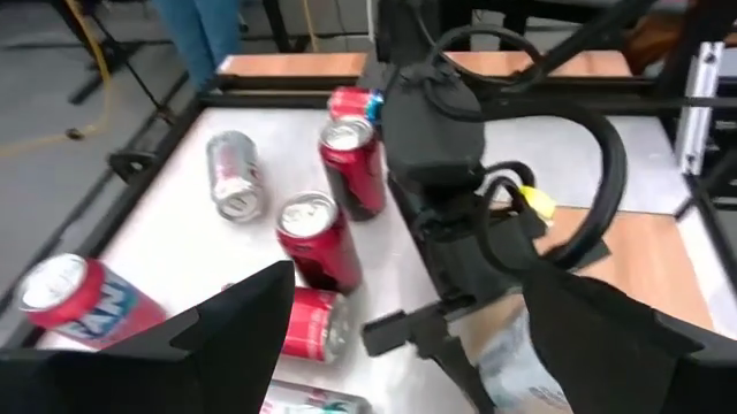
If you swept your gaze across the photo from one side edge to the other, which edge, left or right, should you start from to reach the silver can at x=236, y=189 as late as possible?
right
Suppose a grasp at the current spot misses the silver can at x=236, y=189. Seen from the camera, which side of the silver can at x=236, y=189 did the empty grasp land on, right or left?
right
